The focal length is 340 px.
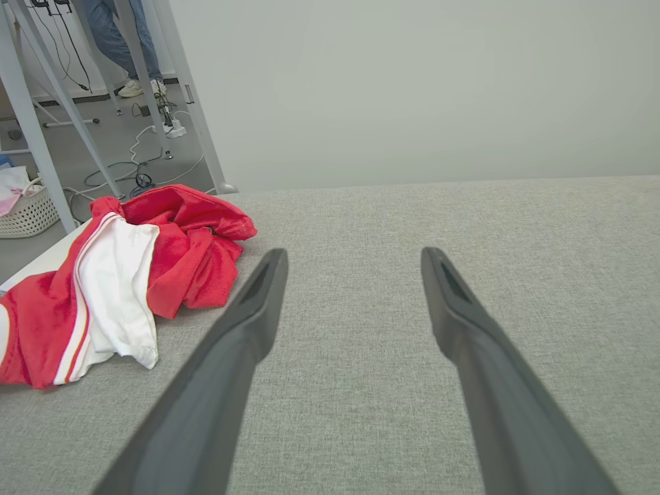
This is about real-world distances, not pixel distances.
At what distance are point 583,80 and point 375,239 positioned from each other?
521 mm

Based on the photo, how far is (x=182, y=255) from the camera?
301mm

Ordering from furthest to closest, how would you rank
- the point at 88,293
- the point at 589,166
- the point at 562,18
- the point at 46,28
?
1. the point at 46,28
2. the point at 589,166
3. the point at 562,18
4. the point at 88,293

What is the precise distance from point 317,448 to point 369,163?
0.573 metres

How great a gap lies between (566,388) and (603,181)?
1.111 ft

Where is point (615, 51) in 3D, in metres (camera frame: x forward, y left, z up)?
(0.511, -0.472, 0.324)

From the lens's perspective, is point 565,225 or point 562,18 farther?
point 562,18

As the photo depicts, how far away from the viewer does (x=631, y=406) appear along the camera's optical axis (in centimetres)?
20.0

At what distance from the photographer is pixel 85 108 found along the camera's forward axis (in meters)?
2.317

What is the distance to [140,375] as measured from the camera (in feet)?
0.854

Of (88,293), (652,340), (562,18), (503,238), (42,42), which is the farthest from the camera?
(42,42)

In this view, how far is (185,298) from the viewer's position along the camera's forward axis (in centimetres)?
27.9

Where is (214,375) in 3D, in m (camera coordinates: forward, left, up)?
(0.069, 0.023, -0.026)

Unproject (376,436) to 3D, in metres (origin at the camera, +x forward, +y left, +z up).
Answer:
(0.209, -0.029, -0.117)

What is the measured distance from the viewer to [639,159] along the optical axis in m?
0.626

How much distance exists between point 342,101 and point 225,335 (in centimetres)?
61.0

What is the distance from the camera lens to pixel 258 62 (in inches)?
22.89

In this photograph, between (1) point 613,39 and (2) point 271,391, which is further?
(1) point 613,39

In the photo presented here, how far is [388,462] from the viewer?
198 mm

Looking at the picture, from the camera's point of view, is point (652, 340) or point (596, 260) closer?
point (652, 340)

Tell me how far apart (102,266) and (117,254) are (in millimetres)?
15

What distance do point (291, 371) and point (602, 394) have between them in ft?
0.679

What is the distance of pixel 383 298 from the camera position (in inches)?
11.28
